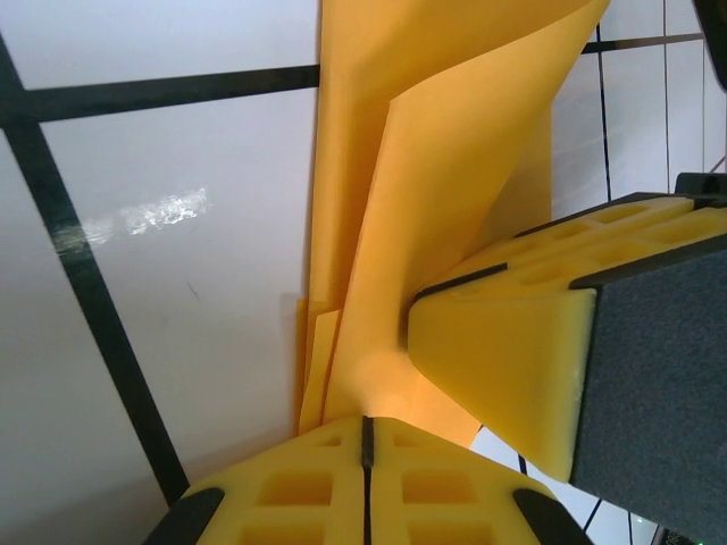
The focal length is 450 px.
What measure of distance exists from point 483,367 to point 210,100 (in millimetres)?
66

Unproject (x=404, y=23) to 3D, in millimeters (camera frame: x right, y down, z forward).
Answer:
(9, -54, 95)

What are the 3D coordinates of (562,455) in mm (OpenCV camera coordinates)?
(34, 30, 75)

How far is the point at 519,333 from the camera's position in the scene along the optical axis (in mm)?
76

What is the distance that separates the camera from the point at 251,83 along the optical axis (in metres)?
0.076

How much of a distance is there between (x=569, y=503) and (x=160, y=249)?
0.641ft

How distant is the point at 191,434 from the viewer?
7.3cm

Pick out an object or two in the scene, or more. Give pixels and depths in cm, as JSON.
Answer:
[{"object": "paper", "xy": [456, 170], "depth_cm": 9.9}]

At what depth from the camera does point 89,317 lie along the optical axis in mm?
61

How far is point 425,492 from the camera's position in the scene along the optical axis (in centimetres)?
7.2

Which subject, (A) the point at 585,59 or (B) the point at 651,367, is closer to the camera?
(B) the point at 651,367

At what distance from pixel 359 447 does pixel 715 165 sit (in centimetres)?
42.2

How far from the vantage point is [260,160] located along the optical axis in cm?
7.8

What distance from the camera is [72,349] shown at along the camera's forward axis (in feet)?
0.198

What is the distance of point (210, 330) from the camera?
0.074 meters

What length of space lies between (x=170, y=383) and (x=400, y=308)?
0.049 meters

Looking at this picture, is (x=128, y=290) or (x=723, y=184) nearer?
(x=128, y=290)
